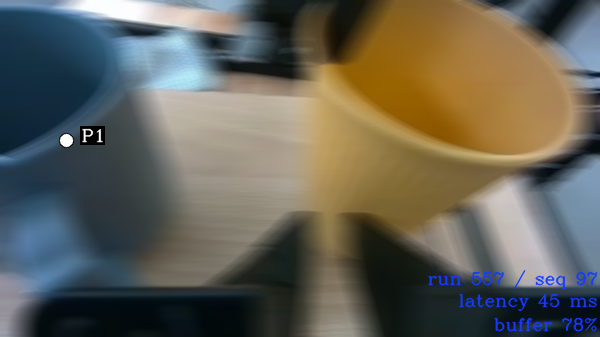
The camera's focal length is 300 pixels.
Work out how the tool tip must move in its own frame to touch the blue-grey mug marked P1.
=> Left: 2.9 inches, up: 1.4 inches, back: 0.7 inches
